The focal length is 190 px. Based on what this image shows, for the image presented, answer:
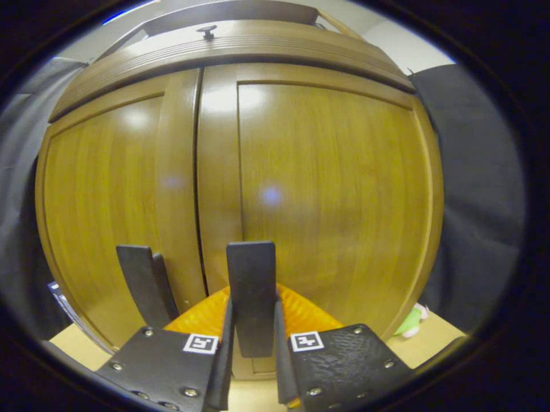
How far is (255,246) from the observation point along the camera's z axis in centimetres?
10.6

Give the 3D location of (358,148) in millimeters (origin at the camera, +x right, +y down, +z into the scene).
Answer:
(77, -58, 146)

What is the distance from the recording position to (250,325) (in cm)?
10.3

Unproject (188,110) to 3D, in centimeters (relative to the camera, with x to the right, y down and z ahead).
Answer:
(-6.7, -9.1, 11.9)

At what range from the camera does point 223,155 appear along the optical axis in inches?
4.97

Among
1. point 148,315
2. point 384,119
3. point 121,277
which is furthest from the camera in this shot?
point 384,119

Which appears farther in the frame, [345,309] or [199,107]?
[345,309]

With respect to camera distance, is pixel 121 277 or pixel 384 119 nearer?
pixel 121 277

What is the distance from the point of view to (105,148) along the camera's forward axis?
0.11m

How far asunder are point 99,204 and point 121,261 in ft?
0.25

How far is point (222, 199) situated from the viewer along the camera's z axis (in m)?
0.13

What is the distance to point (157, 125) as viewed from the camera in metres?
0.12

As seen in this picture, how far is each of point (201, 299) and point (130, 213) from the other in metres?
0.11

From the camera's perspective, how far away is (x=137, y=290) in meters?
0.10

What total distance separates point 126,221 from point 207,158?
0.10 metres

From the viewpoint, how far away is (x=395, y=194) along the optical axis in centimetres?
15.5

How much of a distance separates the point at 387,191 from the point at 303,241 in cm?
9.8

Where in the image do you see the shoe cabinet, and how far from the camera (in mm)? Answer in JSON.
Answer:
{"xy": [285, 171], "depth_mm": 138}
